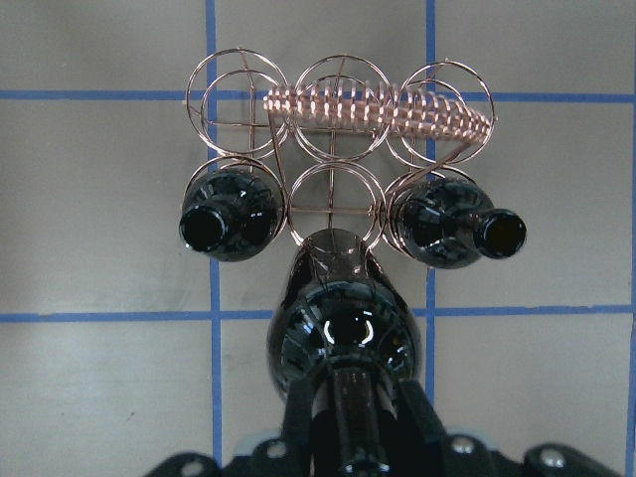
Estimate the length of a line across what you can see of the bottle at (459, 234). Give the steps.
True size ≈ 6.5 cm
Edge pixels: (448, 179), (466, 265)
Size in the image = sqrt((466 - 448)^2 + (265 - 179)^2) = 88 px
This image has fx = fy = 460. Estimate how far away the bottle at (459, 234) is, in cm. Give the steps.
Depth = focal length * true size / size in the image = 460 * 6.5 / 88 = 34.0 cm
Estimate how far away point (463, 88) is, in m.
0.501
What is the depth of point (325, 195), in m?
0.500
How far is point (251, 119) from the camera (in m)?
0.491
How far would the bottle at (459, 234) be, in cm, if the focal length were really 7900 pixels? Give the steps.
Depth = focal length * true size / size in the image = 7900 * 6.5 / 88 = 583.5 cm
